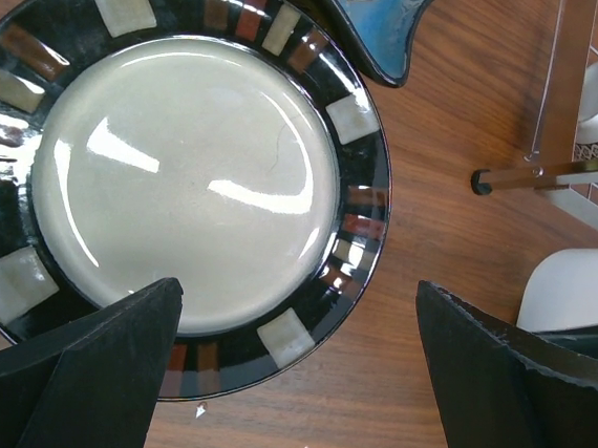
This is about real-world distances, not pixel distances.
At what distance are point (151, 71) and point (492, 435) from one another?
0.213m

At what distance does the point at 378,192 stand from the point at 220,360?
5.29 inches

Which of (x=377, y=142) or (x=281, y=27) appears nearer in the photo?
(x=281, y=27)

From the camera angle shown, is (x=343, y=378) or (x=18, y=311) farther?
(x=343, y=378)

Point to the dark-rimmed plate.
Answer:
(188, 174)

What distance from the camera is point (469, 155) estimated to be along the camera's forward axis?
0.354m

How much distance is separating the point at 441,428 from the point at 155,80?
35.0cm

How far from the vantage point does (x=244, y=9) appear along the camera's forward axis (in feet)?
0.713

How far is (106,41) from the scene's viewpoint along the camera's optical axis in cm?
20.0

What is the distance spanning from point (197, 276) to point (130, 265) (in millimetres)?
35

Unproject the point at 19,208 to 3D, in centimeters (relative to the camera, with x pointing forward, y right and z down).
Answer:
(19.1, -12.7, -0.7)

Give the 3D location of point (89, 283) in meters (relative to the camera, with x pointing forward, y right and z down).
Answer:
(0.205, -0.102, 0.029)

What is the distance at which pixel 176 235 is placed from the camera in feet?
0.733

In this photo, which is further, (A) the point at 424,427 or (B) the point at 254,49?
(A) the point at 424,427

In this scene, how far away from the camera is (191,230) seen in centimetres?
22.7

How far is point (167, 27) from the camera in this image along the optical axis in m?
0.210

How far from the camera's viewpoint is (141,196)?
0.216 meters

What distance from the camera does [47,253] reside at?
0.648 feet
